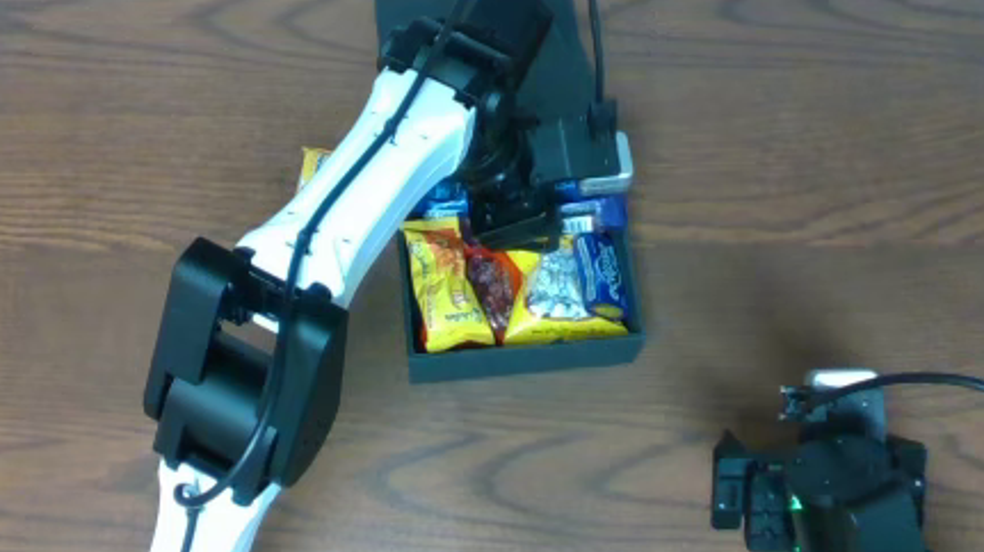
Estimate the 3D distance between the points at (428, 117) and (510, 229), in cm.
19.6
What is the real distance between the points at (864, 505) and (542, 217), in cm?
33.3
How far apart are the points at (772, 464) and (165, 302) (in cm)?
40.7
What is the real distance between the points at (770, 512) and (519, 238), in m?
0.280
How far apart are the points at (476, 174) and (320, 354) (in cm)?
28.7
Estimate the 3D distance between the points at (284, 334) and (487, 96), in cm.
22.0
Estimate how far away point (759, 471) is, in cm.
69.2
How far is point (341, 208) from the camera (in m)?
0.572
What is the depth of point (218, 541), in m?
0.601
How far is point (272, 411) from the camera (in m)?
0.543
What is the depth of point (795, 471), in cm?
59.3
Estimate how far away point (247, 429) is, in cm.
55.9
